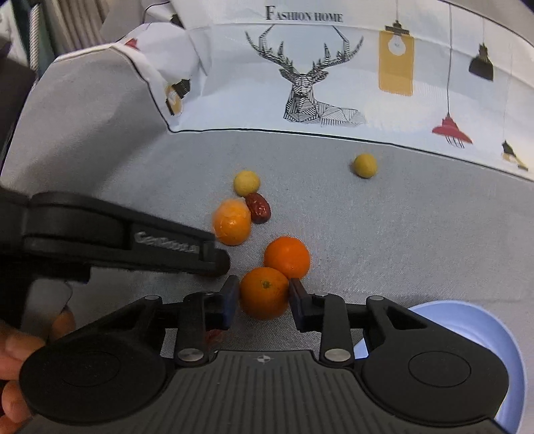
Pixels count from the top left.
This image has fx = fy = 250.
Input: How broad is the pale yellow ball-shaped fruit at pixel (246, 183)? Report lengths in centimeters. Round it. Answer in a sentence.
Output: The real width of the pale yellow ball-shaped fruit at pixel (246, 183) is roughly 3 centimeters.
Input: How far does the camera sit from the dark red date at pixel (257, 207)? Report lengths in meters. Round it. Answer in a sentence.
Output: Measured from the camera, the dark red date at pixel (257, 207) is 0.23 meters away.
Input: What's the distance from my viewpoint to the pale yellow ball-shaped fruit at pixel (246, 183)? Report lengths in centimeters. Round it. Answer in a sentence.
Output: Looking through the camera, the pale yellow ball-shaped fruit at pixel (246, 183) is about 25 centimeters away.
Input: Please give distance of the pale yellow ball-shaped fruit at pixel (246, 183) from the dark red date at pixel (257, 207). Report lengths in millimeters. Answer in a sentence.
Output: The Euclidean distance from the pale yellow ball-shaped fruit at pixel (246, 183) to the dark red date at pixel (257, 207) measures 32 millimeters.
